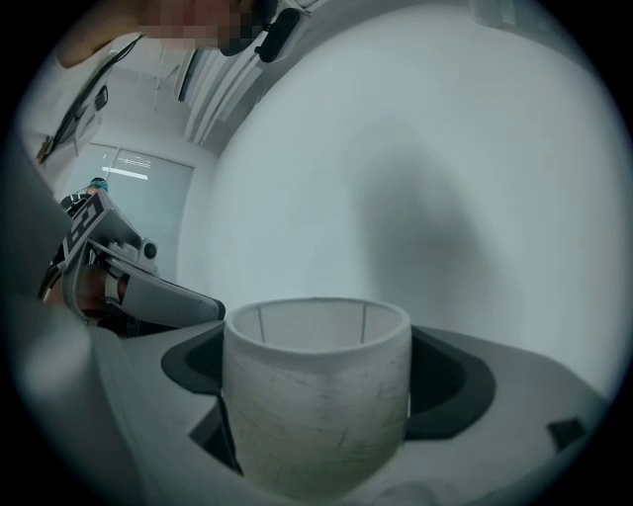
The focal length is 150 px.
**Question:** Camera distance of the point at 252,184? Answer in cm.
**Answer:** 72.2 cm

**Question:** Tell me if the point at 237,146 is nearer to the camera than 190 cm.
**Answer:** yes

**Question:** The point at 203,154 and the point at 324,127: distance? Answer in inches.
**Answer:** 89.4 in

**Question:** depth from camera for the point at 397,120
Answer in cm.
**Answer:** 26.5 cm

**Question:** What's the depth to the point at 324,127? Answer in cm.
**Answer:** 41.7 cm

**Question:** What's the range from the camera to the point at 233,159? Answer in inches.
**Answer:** 44.0 in

